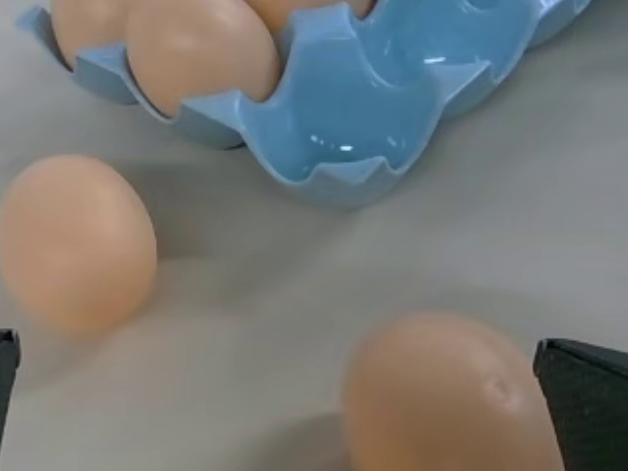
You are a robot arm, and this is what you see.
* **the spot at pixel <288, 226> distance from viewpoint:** 220 millimetres.
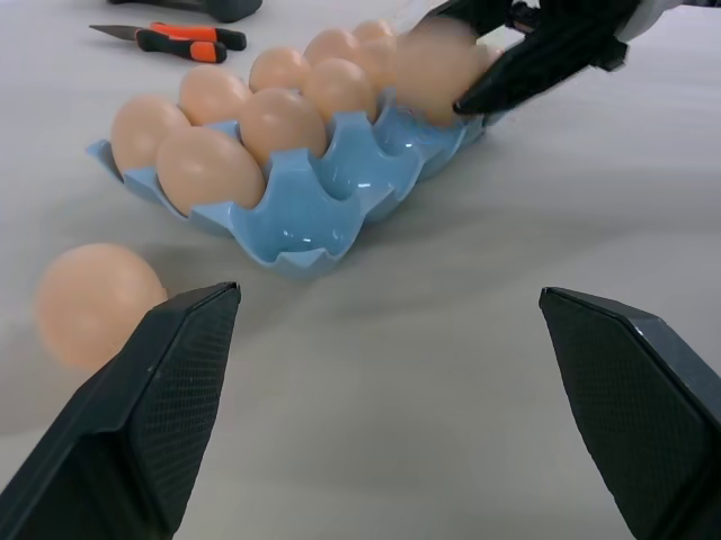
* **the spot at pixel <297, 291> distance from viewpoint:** 189 millimetres.
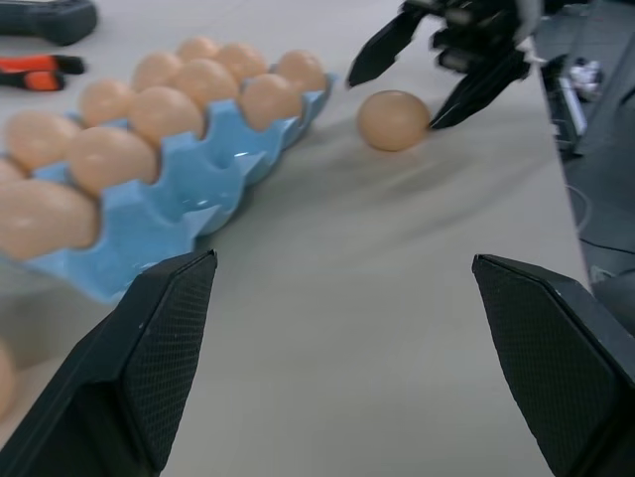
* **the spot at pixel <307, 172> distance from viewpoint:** 263 millimetres.
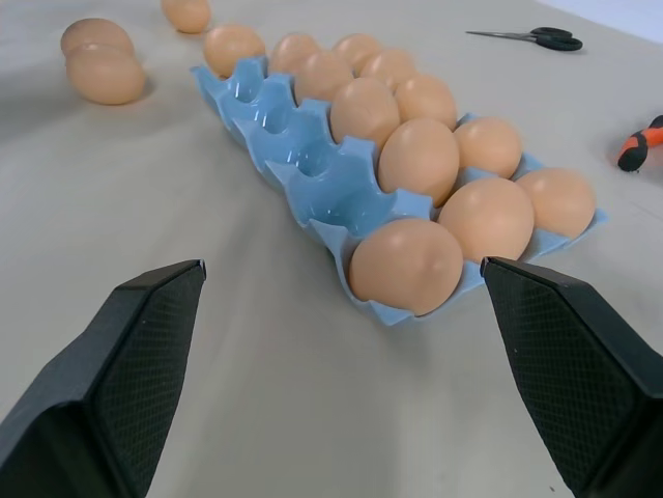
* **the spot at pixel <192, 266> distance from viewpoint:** 94 millimetres.
